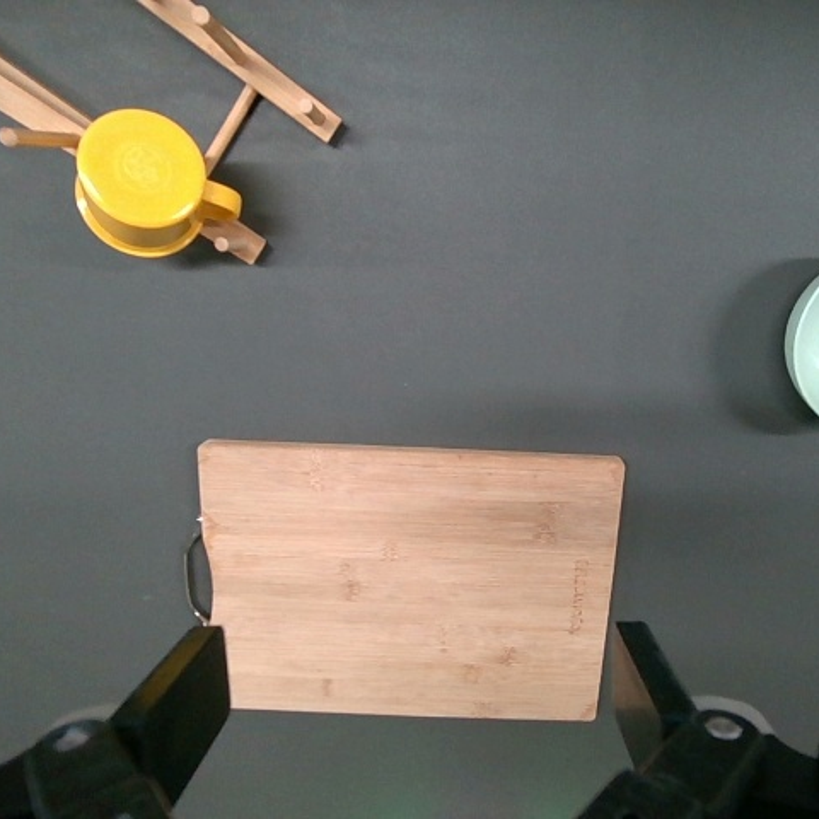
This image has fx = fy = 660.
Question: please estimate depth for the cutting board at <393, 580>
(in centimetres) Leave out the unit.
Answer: 53.9

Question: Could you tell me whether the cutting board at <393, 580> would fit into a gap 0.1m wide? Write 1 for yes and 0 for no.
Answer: 0

